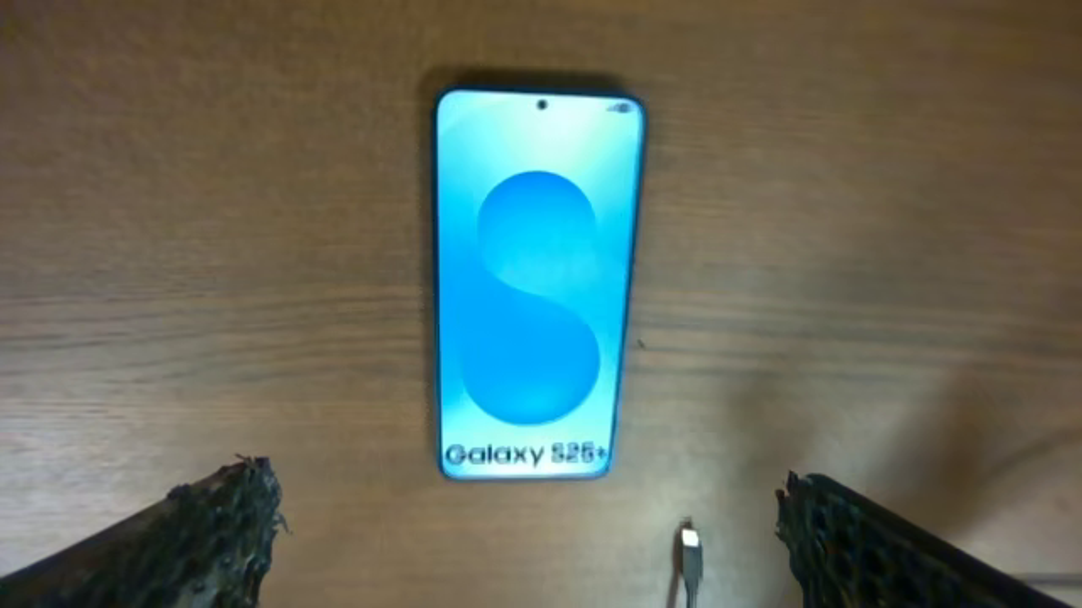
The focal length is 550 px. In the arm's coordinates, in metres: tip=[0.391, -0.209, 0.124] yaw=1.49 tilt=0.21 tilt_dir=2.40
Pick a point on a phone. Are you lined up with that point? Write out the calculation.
Phone: at (538, 151)
Spot straight below the gripper: (498, 302)
Offset right in the image ≈ 0.014 m
Offset up in the image ≈ 0.056 m
Image right, in the arm's axes = (cos(yaw), sin(yaw)) = (cos(1.49), sin(1.49)) = (0.081, 0.997)
Image up, in the arm's axes = (-sin(yaw), cos(yaw)) = (-0.997, 0.081)
Move = offset right × image right + offset up × image up = 0.014 × (0.081, 0.997) + 0.056 × (-0.997, 0.081) = (-0.055, 0.018) m
Goal = tip + move = (0.391, -0.209) + (-0.055, 0.018) = (0.336, -0.191) m
Distance to move = √((-0.055)² + 0.018²) = 0.058 m
Lined up (within 0.02 m)? 0.058 ≥ 0.02, so no
